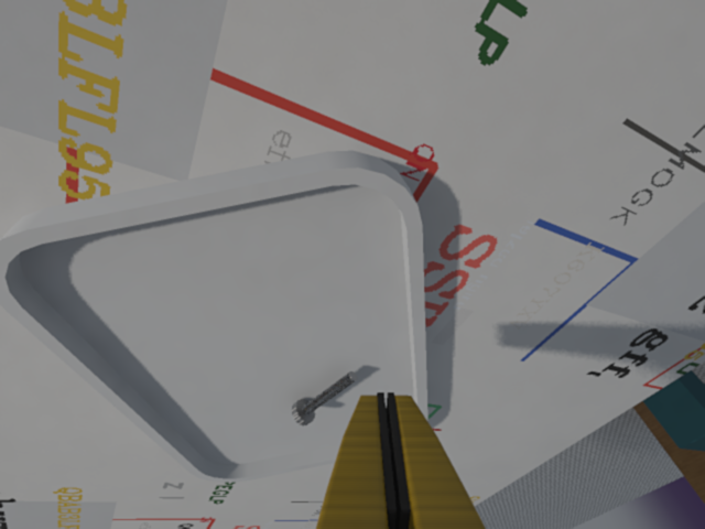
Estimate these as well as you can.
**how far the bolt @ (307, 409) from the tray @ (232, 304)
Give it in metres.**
0.071

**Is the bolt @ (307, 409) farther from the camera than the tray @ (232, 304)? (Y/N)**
Y

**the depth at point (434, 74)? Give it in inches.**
3.9

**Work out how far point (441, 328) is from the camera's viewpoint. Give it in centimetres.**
17.1

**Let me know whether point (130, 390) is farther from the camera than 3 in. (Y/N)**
Y

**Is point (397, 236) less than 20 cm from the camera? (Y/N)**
Y

